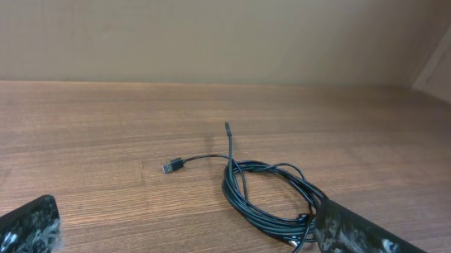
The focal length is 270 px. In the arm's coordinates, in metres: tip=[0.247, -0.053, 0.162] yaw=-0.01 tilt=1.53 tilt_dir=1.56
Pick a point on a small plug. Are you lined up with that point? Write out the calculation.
Small plug: at (175, 164)
Where the gripper would land if lowered vertically: below the image
Offset right in the image ≈ -0.001 m
Offset up in the image ≈ 0.228 m
Image right, in the arm's axes = (cos(yaw), sin(yaw)) = (cos(-0.01), sin(-0.01)) = (1.000, -0.010)
Image up, in the arm's axes = (-sin(yaw), cos(yaw)) = (0.010, 1.000)
Move = offset right × image right + offset up × image up = -0.001 × (1.000, -0.010) + 0.228 × (0.010, 1.000) = (0.001, 0.228) m
New position = tip + move = (0.247, -0.053) + (0.001, 0.228) = (0.248, 0.175) m
Distance to move = √(0.001² + 0.228²) = 0.228 m
Lined up (within 0.02 m)? 0.228 ≥ 0.02, so no
